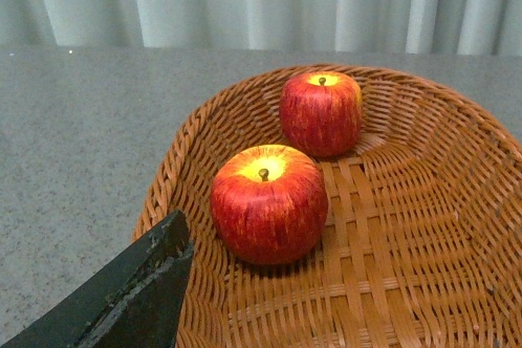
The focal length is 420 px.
width across the plain red apple at <268, 199>: 6.9 centimetres.
